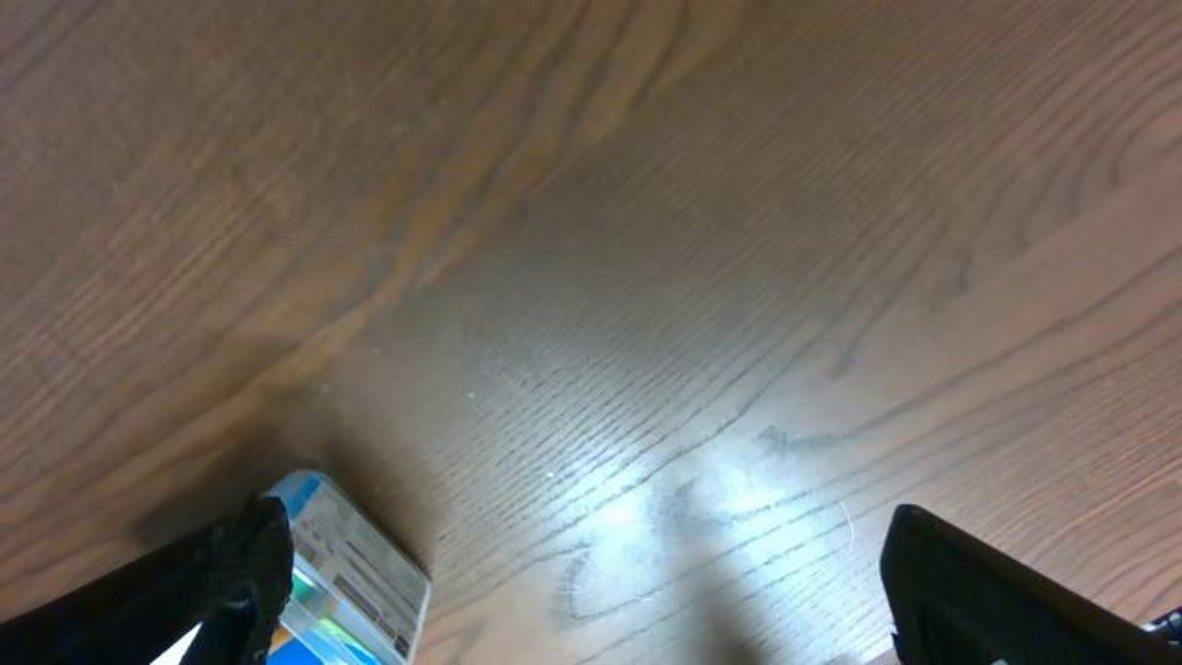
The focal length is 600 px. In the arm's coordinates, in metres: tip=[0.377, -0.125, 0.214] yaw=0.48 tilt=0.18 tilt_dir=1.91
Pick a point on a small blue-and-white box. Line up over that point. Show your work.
Small blue-and-white box: at (351, 577)
Where the gripper would land: (577, 289)
Offset right in the image ≈ -0.117 m
Offset up in the image ≈ -0.145 m
Image right, in the arm's axes = (cos(yaw), sin(yaw)) = (cos(0.48), sin(0.48)) = (0.887, 0.462)
Image up, in the arm's axes = (-sin(yaw), cos(yaw)) = (-0.462, 0.887)
Move = offset right × image right + offset up × image up = -0.117 × (0.887, 0.462) + (-0.145) × (-0.462, 0.887) = (-0.037, -0.183) m
Target = tip + move = (0.377, -0.125) + (-0.037, -0.183) = (0.340, -0.308) m
Distance to move = √((-0.037)² + (-0.183)²) = 0.187 m
Lined up to begin with (within 0.02 m)? 0.187 ≥ 0.02, so no
